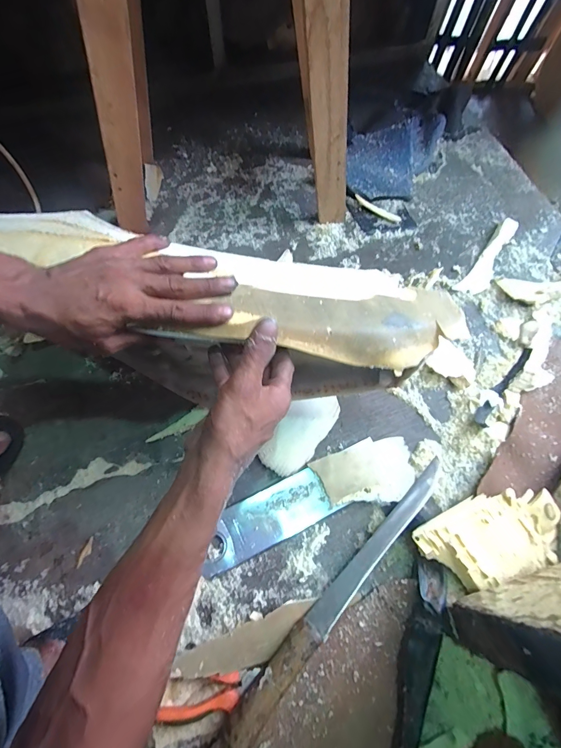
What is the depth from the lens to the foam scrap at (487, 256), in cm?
71.9
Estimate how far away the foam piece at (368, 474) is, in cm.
54.0
